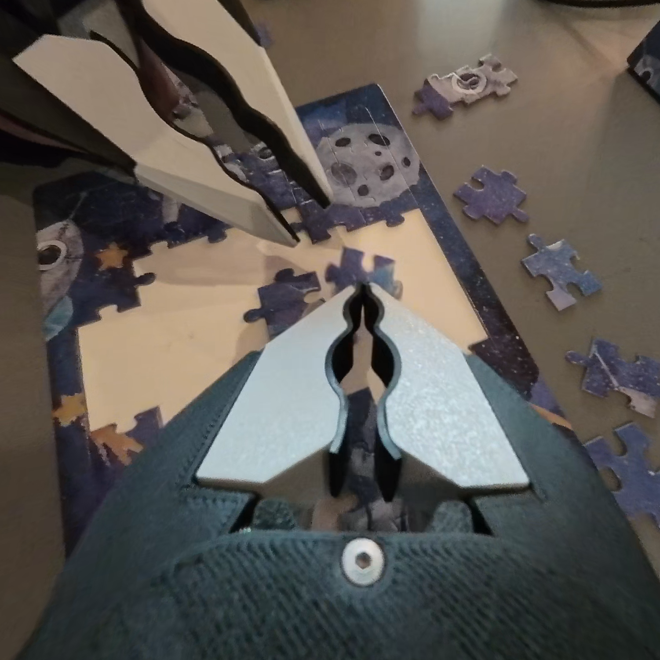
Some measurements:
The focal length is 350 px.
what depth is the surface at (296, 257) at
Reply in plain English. From where the picture was taken, the surface at (296, 257) is about 190 millimetres away.
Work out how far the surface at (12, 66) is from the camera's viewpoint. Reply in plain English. The surface at (12, 66) lies at roughly 116 millimetres from the camera.
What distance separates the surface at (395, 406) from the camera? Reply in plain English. The distance from the camera to the surface at (395, 406) comes out to 79 millimetres.
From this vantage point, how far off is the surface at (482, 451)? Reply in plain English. The z-distance from the camera to the surface at (482, 451) is 68 millimetres.
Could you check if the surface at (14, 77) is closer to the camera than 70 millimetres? No.
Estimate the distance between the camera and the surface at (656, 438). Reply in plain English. The surface at (656, 438) sits 143 millimetres from the camera.
